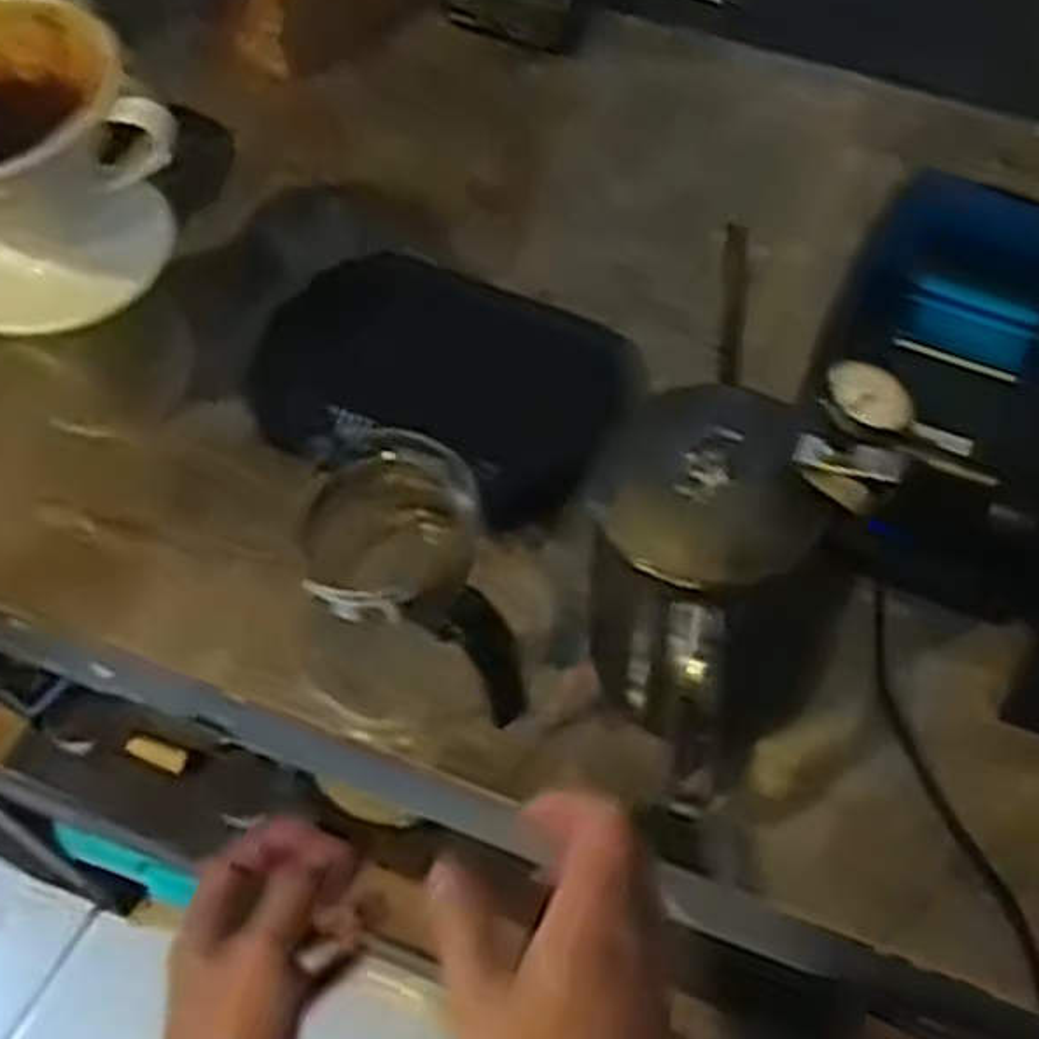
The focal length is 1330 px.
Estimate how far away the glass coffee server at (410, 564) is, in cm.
55.2
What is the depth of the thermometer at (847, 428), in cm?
47.6
